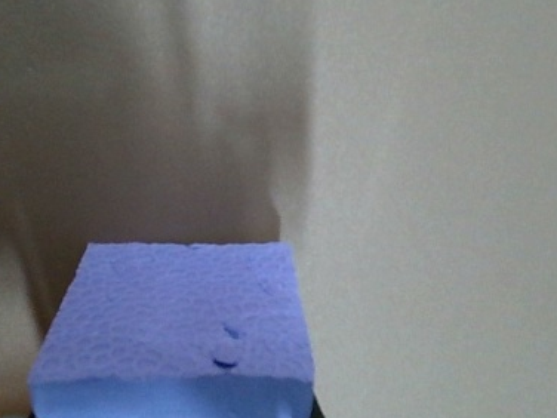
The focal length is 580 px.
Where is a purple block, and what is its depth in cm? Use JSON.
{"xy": [181, 320], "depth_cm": 12.7}
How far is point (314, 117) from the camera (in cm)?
16.1
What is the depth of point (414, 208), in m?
0.177
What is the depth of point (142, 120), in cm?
15.4
